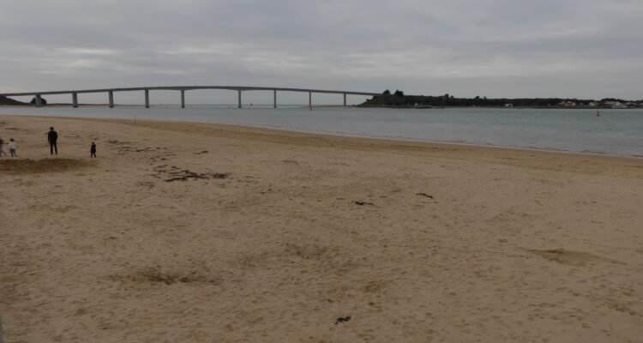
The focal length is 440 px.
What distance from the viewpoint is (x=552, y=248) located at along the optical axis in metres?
7.09

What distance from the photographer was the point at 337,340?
14.3 ft

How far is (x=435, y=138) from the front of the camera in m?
35.8

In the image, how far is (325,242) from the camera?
24.2ft

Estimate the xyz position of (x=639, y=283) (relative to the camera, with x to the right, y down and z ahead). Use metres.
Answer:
(4.16, 1.46, 5.71)

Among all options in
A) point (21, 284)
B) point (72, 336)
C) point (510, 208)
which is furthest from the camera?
point (510, 208)

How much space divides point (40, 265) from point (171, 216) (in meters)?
2.81

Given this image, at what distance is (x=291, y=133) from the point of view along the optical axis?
3819 cm

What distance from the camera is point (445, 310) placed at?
5000 millimetres

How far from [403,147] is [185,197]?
17.0 metres

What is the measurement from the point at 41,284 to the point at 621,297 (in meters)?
7.20

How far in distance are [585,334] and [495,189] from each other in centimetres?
758

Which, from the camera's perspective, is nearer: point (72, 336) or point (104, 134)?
point (72, 336)

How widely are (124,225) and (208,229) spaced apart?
155 cm

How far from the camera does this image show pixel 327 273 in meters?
6.09

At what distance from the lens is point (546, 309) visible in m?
5.03

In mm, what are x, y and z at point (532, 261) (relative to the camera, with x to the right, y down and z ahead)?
(3164, 1341, 6535)

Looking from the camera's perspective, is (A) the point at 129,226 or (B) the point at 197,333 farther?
(A) the point at 129,226

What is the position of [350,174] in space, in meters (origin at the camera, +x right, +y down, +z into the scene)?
(0.90, 0.09, 13.66)

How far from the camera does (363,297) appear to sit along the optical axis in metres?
5.37

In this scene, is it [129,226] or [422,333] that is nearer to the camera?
[422,333]

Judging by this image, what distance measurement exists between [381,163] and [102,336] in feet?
42.0

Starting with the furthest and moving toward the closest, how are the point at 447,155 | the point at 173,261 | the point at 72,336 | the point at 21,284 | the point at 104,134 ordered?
1. the point at 104,134
2. the point at 447,155
3. the point at 173,261
4. the point at 21,284
5. the point at 72,336
